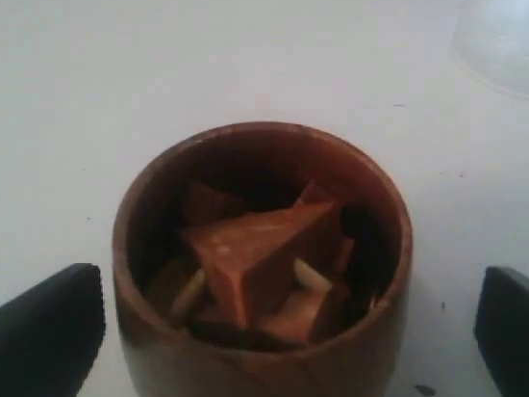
Query: Does the wooden cup @ (266, 359) lie closer than 0.9 inches to the tips of the claw? Reply YES or NO.
Result: NO
